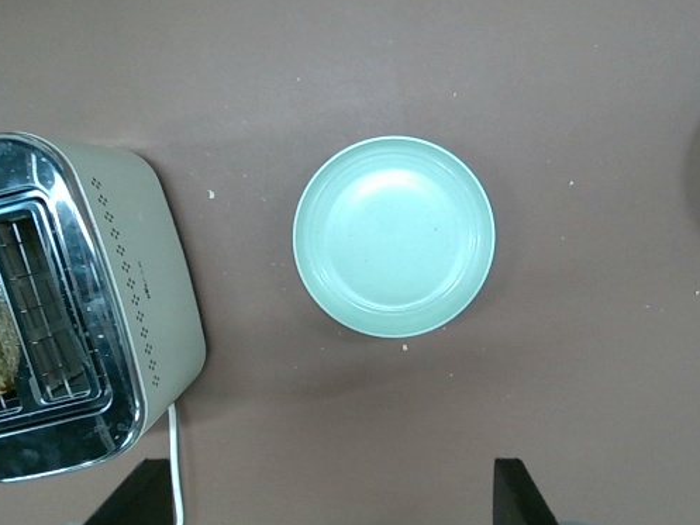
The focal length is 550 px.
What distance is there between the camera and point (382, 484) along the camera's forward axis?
0.593 meters

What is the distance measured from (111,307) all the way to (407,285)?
28.0 centimetres

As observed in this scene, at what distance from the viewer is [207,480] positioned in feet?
1.962

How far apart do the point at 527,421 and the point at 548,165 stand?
0.272 metres

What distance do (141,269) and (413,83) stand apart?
30.8 centimetres

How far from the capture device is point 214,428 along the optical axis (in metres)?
0.590

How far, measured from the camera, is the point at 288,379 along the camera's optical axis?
58.0 centimetres

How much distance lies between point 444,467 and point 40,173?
47.3 centimetres

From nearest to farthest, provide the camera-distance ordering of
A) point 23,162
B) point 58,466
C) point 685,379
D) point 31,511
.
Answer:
point 23,162 < point 58,466 < point 685,379 < point 31,511

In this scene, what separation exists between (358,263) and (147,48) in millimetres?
297

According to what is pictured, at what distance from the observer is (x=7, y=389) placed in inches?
15.82

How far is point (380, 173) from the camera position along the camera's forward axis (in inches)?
21.28

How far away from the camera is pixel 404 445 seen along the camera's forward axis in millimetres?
586

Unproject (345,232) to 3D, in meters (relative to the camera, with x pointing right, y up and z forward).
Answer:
(-0.004, 0.030, 0.551)

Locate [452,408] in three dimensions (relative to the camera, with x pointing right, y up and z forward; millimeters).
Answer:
(110, -157, 579)

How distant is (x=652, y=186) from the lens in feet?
1.781

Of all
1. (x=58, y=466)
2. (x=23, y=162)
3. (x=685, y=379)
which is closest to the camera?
(x=23, y=162)

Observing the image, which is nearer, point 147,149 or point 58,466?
point 58,466

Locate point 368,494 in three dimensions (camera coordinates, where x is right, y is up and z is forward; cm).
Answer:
(2.0, -25.4, 59.5)

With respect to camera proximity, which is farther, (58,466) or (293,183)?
(293,183)

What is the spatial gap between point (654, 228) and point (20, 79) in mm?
656

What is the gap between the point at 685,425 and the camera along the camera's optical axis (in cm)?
57.4

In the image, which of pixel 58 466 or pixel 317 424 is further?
pixel 317 424
